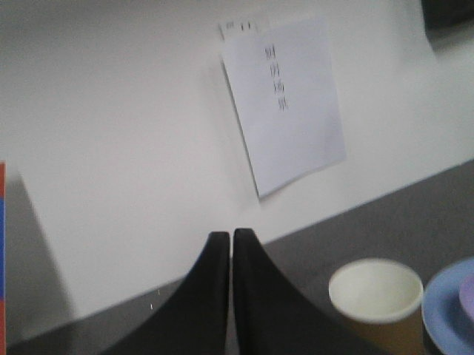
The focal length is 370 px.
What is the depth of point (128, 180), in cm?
64.4
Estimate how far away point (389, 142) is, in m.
0.746
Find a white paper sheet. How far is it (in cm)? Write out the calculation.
Pixel: (277, 68)
Opposite edges: (271, 30), (307, 172)
Apparent span = sqrt((307 - 271)**2 + (172 - 30)**2) = 146 px
Actual span ~ 27.2 cm
Depth = focal length * actual span / apparent span = 370 * 27.2 / 146 = 68.9 cm
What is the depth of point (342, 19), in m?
0.664
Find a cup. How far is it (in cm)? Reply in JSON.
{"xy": [375, 293], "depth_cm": 40.5}
